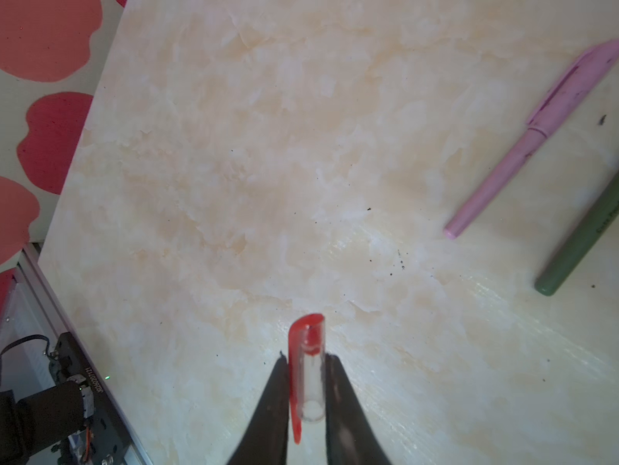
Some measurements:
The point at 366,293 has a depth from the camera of 215 mm.
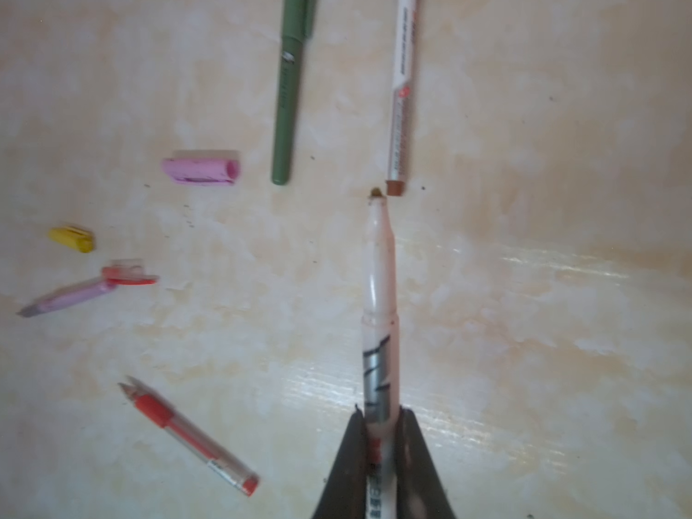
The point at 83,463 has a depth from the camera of 310 mm.
